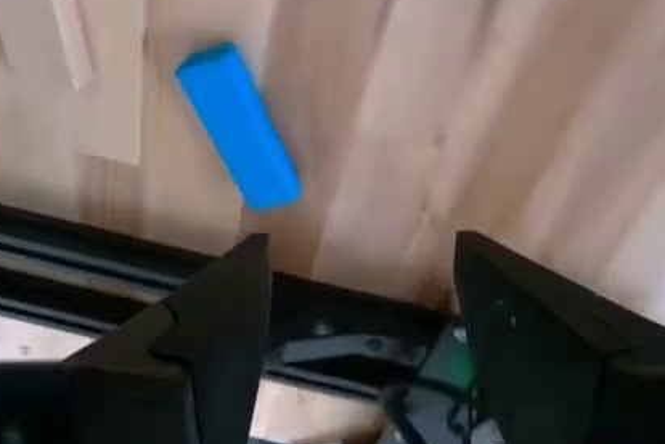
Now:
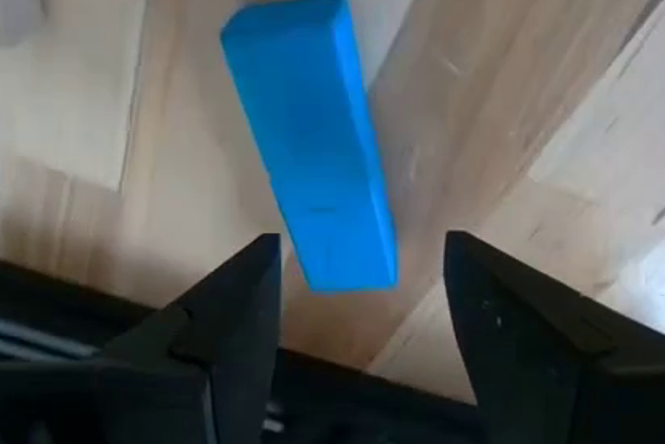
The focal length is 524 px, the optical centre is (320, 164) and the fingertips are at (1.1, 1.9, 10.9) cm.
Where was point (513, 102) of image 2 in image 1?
[335, 86]
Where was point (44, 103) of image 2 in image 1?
[96, 120]
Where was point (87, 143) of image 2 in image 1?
[120, 140]
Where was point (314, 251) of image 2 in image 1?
[248, 184]
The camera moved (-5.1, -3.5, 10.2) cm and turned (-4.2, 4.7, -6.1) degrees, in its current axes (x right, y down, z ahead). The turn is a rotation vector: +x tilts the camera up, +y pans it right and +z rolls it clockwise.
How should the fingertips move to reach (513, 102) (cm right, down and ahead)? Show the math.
Match in image 1: (335, 86)
Lens distortion: small
With the camera's turn undone = (335, 86) rotated by (4.2, -4.7, 6.1) degrees = (302, 46)
Disparity in x = 302 - 513 = -211 px
Pixels from centre = 302 - 320 = -18 px
Depth = (focal length * move right - pixels from centre * move ahead) / disparity = (524 * (-5.1) - (-18) * 10.2) / (-211) = (-2672.4 - (-183.6)) / (-211) = -2488.8 / (-211) = 11.8 cm
Right of the camera = (x - centre x) * depth / focal length = (513 - 320) * 11.8 / 524 = 4.3 cm
Down from the camera = (y - centre y) * depth / focal length = (102 - 164) * 11.8 / 524 = -1.4 cm
From the fingertips = (right, down, depth) - fingertips = (4.3, -1.4, 11.8) - (1.1, 1.9, 10.9) = (3.2, -3.3, 0.9) cm
Would closing now pinch that exact spot? no
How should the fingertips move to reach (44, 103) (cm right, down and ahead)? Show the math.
Match in image 1: (96, 120)
Lens distortion: small
With the camera's turn undone = (96, 120) rotated by (4.2, -4.7, 6.1) degrees = (49, 51)
Disparity in y = 51 - 103 = -52 px
Pixels from centre = 51 - 164 = -113 px
Depth = (focal length * move down - pixels from centre * move ahead) / disparity = (524 * (-3.5) - (-113) * 10.2) / (-52) = (-1834 - (-1152.6)) / (-52) = -681.4 / (-52) = 13.1 cm
Right of the camera = (x - centre x) * depth / focal length = (44 - 320) * 13.1 / 524 = -6.9 cm
Down from the camera = (y - centre y) * depth / focal length = (103 - 164) * 13.1 / 524 = -1.5 cm
From the fingertips = (right, down, depth) - fingertips = (-6.9, -1.5, 13.1) - (1.1, 1.9, 10.9) = (-8.0, -3.4, 2.2) cm
Would closing now pinch that exact spot? no
